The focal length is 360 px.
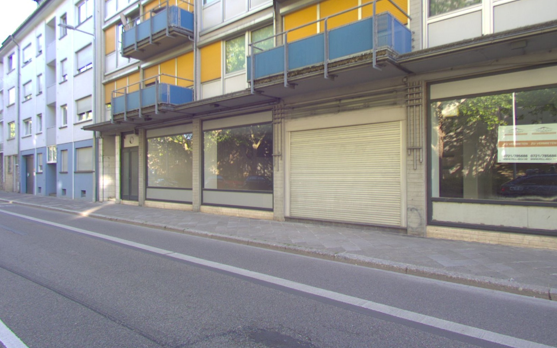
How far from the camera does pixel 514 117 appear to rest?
1286 cm

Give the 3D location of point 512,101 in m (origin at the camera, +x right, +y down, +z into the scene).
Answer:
(5.19, -1.57, 8.05)

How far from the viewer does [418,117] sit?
314 inches

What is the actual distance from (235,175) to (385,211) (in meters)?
12.3

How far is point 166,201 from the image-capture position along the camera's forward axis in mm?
14475

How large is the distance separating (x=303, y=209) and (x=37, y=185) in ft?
76.8

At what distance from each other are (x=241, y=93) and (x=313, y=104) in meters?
2.09

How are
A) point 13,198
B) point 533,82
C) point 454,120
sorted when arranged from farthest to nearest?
point 13,198 → point 454,120 → point 533,82

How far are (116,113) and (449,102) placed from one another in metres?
12.2

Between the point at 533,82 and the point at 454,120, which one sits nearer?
the point at 533,82

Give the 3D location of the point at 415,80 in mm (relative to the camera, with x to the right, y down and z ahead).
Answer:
(3041, -2012, 7961)

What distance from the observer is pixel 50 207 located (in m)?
17.2

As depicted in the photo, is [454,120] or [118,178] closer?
[454,120]

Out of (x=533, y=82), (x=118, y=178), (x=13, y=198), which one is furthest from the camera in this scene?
(x=13, y=198)

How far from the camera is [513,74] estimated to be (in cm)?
694

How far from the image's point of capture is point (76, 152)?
20639 mm

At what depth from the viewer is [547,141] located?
21.8 ft

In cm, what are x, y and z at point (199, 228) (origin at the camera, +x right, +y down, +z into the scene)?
(-224, 148, 998)

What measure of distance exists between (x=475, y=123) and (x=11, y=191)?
113ft

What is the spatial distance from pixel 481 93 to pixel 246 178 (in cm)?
1464

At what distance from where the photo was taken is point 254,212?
11286 mm

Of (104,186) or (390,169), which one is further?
(104,186)

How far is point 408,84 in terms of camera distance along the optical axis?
318 inches
